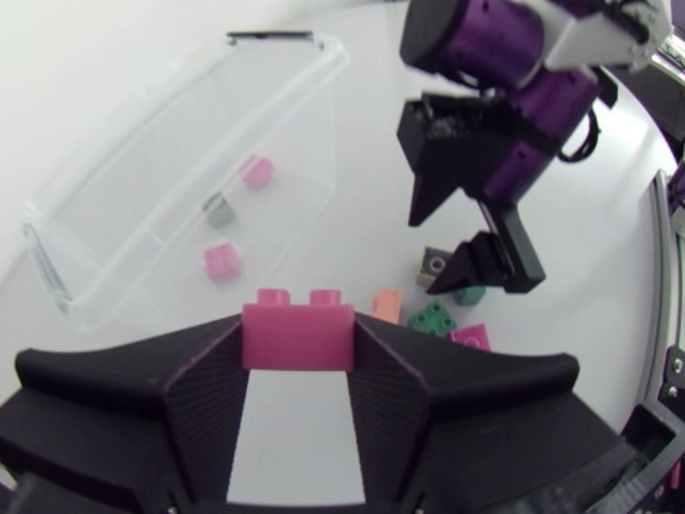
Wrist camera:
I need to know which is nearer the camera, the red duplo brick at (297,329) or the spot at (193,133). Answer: red duplo brick at (297,329)
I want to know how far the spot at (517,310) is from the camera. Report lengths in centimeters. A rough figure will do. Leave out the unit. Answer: 28
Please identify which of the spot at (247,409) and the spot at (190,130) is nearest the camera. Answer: spot at (247,409)
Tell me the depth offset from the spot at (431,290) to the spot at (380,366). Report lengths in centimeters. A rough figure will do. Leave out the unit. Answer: -18
